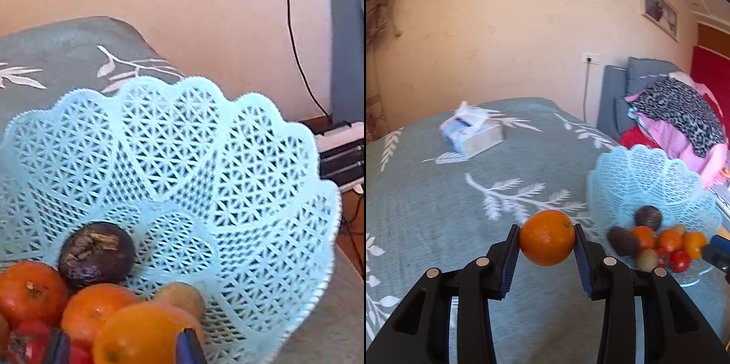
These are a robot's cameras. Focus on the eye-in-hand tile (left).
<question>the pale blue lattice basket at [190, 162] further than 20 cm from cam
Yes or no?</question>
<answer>yes</answer>
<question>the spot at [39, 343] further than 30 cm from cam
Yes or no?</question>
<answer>no</answer>
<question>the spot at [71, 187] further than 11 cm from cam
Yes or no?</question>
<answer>yes</answer>
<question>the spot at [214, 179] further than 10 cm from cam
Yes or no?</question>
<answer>yes</answer>
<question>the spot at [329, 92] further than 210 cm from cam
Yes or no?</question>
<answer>no</answer>
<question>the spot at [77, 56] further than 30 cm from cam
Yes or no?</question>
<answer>yes</answer>
